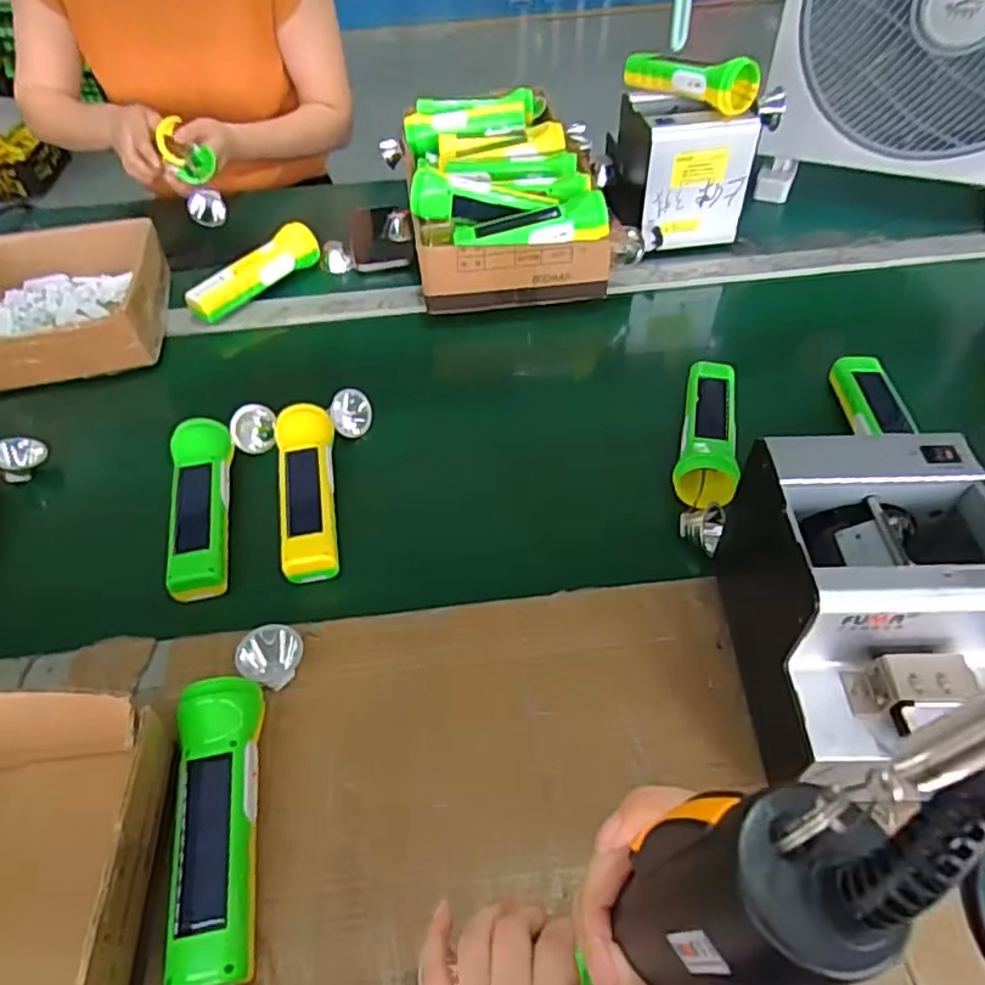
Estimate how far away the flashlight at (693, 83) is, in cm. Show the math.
Edge pixels: (623, 82), (760, 88)
Actual size: about 15.4 cm
Size in the image = sqrt((760 - 623)^2 + (88 - 82)^2) = 137 px
Focal length: about 680 px
Depth = focal length * actual size / size in the image = 680 * 15.4 / 137 = 76.4 cm
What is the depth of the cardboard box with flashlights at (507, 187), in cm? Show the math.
Edge pixels: (501, 93), (524, 306)
Actual size: about 26.7 cm
Size in the image = sqrt((524 - 501)^2 + (306 - 93)^2) = 214 px
Depth = focal length * actual size / size in the image = 680 * 26.7 / 214 = 84.8 cm
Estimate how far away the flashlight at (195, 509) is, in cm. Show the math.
Edge pixels: (202, 417), (196, 601)
Actual size: about 15.4 cm
Size in the image = sqrt((202 - 196)^2 + (601 - 417)^2) = 184 px
Depth = focal length * actual size / size in the image = 680 * 15.4 / 184 = 56.9 cm
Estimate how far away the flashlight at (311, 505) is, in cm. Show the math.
Edge pixels: (303, 402), (310, 583)
Actual size: about 15.4 cm
Size in the image = sqrt((310 - 303)^2 + (583 - 402)^2) = 181 px
Depth = focal length * actual size / size in the image = 680 * 15.4 / 181 = 57.9 cm
